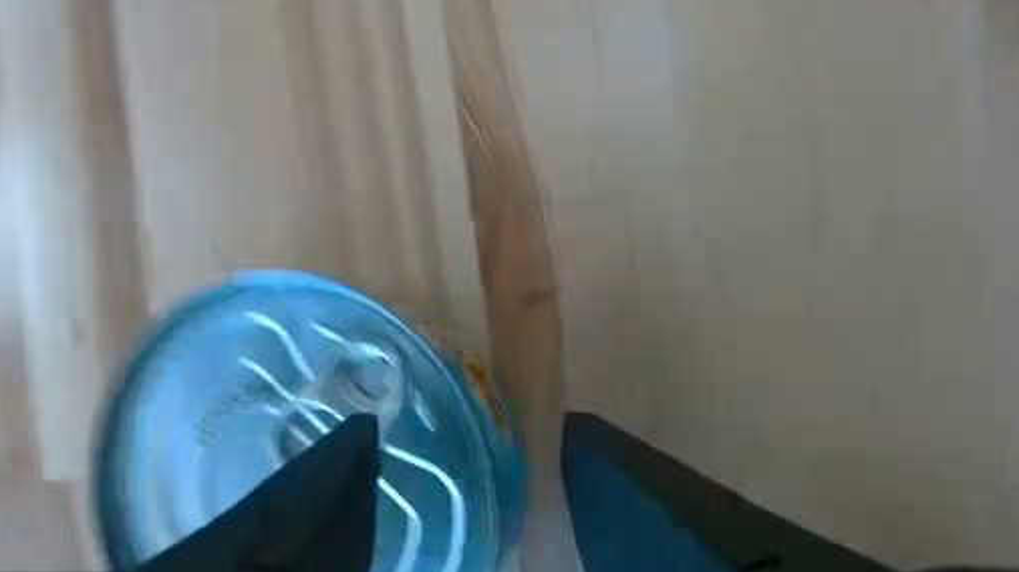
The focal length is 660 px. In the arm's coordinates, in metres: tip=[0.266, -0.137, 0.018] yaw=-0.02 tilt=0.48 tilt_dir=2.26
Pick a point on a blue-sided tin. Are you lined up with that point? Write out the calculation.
Blue-sided tin: pixel (278, 355)
Going straight down, the gripper lands at: (508, 427)
Offset right in the picture ≈ -0.046 m
Offset up in the picture ≈ 0.015 m
Picture right, in the arm's axes = (cos(yaw), sin(yaw)) = (cos(-0.02), sin(-0.02)) = (1.000, -0.020)
Picture up, in the arm's axes = (-sin(yaw), cos(yaw)) = (0.020, 1.000)
Move = offset right × picture right + offset up × picture up = -0.046 × (1.000, -0.020) + 0.015 × (0.020, 1.000) = (-0.046, 0.016) m
New position = tip + move = (0.266, -0.137) + (-0.046, 0.016) = (0.220, -0.121) m
Distance to move = √((-0.046)² + 0.016²) = 0.049 m
Lined up (within 0.02 m)? 0.049 ≥ 0.02, so no
